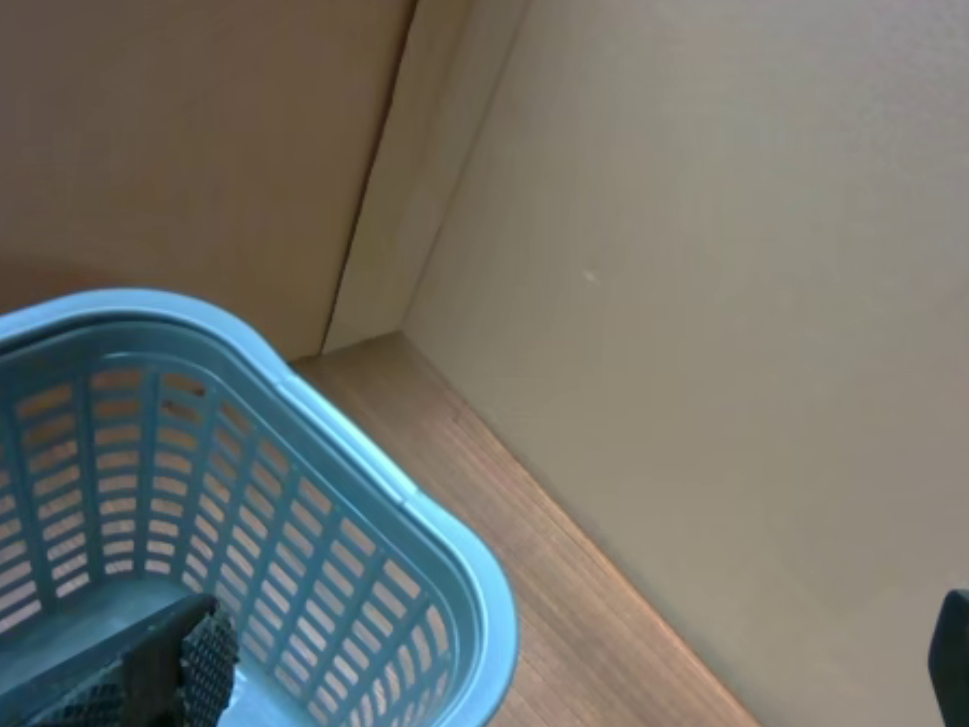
Q1. Sideways distance, fingertips to the grey plastic basket at x=124, y=458? Measure in centimeters. No need to be exact. Return JSON. Positive means right.
A1. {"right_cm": -29}

Q2. What is the forward (approach-axis) distance from the jaw tips to the grey plastic basket at x=124, y=458? Measure in centimeters. No need to be exact. Return JSON.
A2. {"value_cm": 30}

